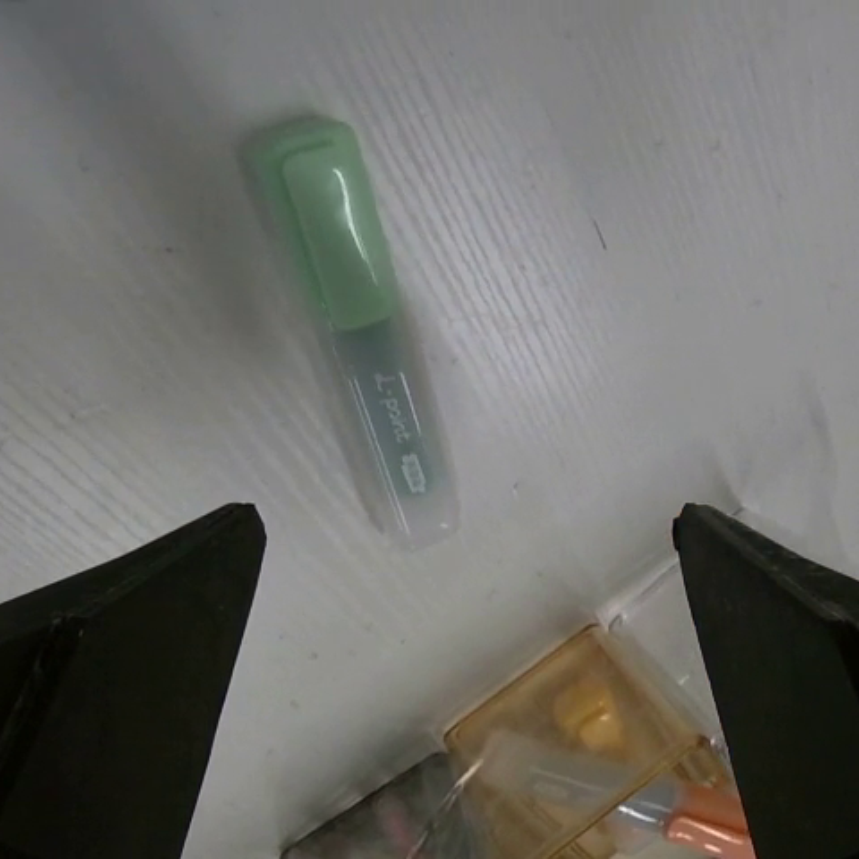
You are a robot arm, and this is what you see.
the green marker seen at column 308, row 170 side relative to gripper (left/right) = left
the green marker seen at column 308, row 170 depth along approach from fingertips = 5.8 cm
